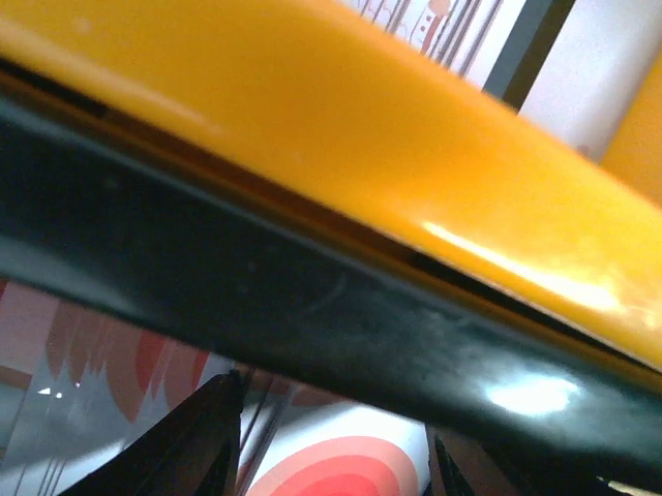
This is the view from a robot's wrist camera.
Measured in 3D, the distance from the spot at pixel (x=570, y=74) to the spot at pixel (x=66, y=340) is 12.9 cm.
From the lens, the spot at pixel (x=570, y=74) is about 9.2 cm away.
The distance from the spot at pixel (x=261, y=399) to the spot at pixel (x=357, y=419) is 2.5 cm.
